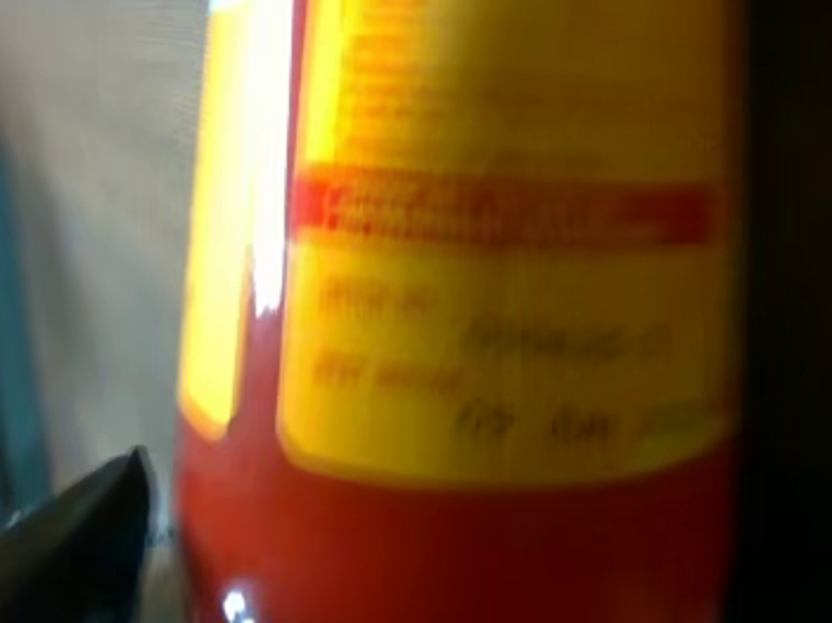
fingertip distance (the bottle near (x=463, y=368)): 1.5 inches
